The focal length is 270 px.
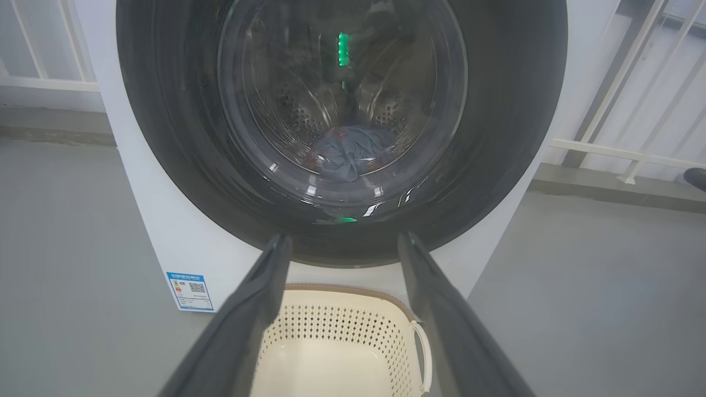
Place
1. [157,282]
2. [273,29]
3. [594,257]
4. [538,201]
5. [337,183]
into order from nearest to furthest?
[273,29] → [337,183] → [157,282] → [594,257] → [538,201]

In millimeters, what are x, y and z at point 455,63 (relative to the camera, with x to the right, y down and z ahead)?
(126, -160, 327)

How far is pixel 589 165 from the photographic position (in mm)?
1422

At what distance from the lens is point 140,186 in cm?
38.4

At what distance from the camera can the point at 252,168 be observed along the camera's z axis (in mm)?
382

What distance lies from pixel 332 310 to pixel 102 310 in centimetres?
47.4

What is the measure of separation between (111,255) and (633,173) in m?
2.204

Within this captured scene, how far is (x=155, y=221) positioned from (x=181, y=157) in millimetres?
155

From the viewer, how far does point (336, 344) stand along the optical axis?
1.735 feet

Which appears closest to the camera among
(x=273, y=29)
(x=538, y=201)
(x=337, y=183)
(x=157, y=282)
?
(x=273, y=29)

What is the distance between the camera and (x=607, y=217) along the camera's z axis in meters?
1.176

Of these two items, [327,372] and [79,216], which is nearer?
[327,372]

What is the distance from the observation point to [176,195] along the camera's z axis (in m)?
0.392

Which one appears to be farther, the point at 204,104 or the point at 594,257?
the point at 594,257

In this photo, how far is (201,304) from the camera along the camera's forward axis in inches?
20.73

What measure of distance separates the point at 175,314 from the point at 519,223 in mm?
1138

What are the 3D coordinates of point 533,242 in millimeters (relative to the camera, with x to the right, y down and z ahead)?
(634, 176, 935)

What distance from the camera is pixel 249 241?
39.6 centimetres

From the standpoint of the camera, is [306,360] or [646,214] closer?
[306,360]

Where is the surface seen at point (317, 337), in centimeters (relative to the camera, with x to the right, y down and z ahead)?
(-6.9, 28.6, 52.8)

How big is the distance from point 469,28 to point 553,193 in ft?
4.450

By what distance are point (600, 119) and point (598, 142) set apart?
119mm

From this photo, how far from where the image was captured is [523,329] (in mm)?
616
